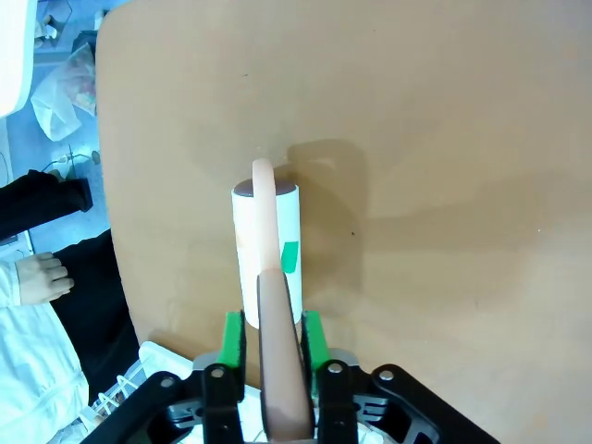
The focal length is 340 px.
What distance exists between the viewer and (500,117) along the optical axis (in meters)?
0.158

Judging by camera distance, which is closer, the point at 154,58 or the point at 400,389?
the point at 400,389

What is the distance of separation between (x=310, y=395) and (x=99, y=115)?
34.3 centimetres

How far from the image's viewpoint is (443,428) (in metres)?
0.075

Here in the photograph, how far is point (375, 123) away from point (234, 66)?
0.110 metres

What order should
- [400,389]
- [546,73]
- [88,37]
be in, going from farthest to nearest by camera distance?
[88,37]
[546,73]
[400,389]

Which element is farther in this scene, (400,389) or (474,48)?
(474,48)

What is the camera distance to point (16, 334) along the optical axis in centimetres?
41.4

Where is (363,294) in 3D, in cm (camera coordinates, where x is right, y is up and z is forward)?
(5.0, -4.9, 24.5)

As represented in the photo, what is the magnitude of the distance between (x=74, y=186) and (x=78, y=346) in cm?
88.5

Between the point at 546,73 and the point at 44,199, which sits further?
the point at 44,199

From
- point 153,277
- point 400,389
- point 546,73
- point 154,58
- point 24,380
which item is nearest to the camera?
point 400,389

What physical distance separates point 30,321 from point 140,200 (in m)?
0.393

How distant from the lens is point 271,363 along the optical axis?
105 millimetres

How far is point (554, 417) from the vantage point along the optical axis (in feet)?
0.661

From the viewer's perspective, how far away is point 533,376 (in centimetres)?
20.1

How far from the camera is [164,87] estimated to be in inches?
10.04

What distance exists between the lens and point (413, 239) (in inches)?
8.32

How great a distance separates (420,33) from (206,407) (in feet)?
0.666

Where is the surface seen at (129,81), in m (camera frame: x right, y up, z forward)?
(-0.157, 0.138, 0.269)

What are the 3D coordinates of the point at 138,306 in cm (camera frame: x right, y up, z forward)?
(-18.1, -8.9, 34.9)

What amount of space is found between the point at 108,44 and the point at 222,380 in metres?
0.328

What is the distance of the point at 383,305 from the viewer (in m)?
0.241
